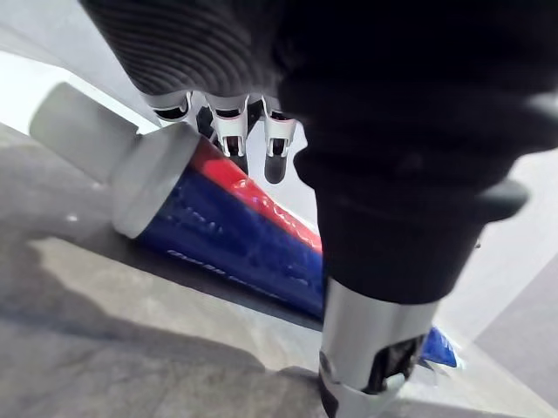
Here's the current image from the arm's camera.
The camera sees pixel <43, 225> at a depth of 71mm.
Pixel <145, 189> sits 73mm from the camera.
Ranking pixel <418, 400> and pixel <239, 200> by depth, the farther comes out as pixel <418, 400>.
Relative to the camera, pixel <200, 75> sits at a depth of 69mm.
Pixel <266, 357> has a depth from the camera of 80mm.
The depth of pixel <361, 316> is 65mm.
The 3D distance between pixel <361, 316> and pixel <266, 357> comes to 34mm.
